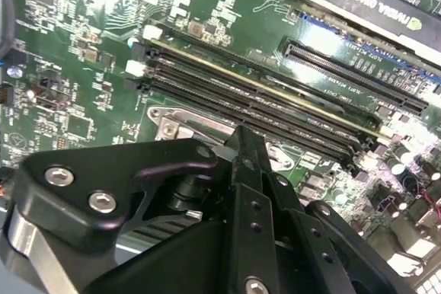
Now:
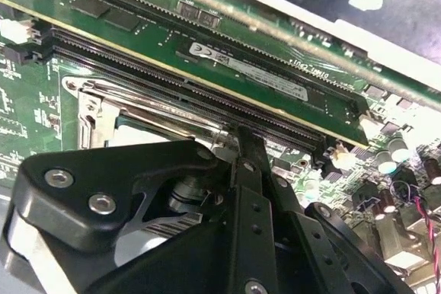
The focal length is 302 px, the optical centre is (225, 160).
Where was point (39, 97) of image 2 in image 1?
[122, 125]
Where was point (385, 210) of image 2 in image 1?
[399, 207]
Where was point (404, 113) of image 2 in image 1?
[404, 127]
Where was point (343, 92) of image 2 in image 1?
[362, 112]
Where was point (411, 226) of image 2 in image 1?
[421, 219]
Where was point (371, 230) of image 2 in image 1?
[387, 231]
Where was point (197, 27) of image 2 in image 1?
[263, 67]
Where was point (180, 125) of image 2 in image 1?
hidden
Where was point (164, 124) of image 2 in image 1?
hidden
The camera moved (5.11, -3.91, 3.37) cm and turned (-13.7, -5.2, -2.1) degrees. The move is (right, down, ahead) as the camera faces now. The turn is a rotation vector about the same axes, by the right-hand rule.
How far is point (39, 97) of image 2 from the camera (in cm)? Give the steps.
In image 1: (122, 125)
Lens distortion: small
Corrected for the turn = (122, 125) rotated by (13.7, 5.2, 2.1) degrees = (149, 47)
Parallax in x = 149 − 39 = 110 px
Pixels from centre = 149 − 225 = -76 px
Depth = (focal length × move right − pixels from centre × move ahead) ÷ parallax = (302 × 5.11 − (-76) × 3.37) ÷ 110 = (1543.22 − (-256.12)) ÷ 110 = 1799.34 ÷ 110 = 16.4 cm
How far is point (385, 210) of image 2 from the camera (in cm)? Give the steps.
In image 1: (399, 207)
Lens distortion: small
Corrected for the turn = (399, 207) rotated by (13.7, 5.2, 2.1) degrees = (435, 142)
Parallax in y = 142 − 210 = -68 px
Pixels from centre = 142 − 160 = -18 px
Depth = (focal length × move down − pixels from centre × move ahead) ÷ parallax = (302 × (-3.91) − (-18) × 3.37) ÷ (-68) = (-1180.82 − (-60.66)) ÷ (-68) = -1120.16 ÷ (-68) = 16.5 cm
